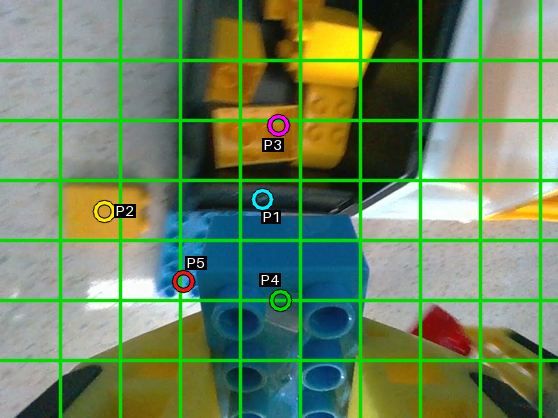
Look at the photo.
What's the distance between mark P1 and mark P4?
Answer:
~0.128 m
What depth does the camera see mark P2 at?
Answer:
~0.183 m
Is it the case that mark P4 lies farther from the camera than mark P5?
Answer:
no
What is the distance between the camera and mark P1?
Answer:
~0.192 m
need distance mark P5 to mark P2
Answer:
~0.062 m
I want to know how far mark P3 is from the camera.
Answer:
~0.197 m
